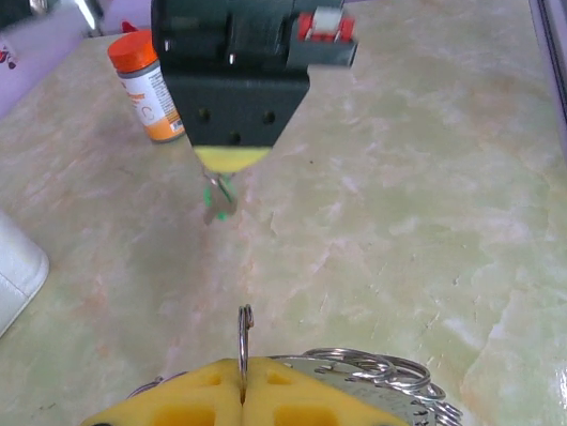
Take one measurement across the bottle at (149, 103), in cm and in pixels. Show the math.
Real span ≈ 11.6 cm
Edge pixels: (126, 33), (163, 142)
Apparent span = sqrt((163 - 126)^2 + (142 - 33)^2) = 115 px
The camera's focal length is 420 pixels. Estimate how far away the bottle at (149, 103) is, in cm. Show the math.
Depth = focal length * real span / apparent span = 420 * 11.6 / 115 = 42.4 cm
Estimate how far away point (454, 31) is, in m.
0.478
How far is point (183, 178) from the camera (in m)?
0.427
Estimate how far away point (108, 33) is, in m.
0.829
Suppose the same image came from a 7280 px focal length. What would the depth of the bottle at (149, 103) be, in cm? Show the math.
Depth = focal length * real span / apparent span = 7280 * 11.6 / 115 = 734.3 cm
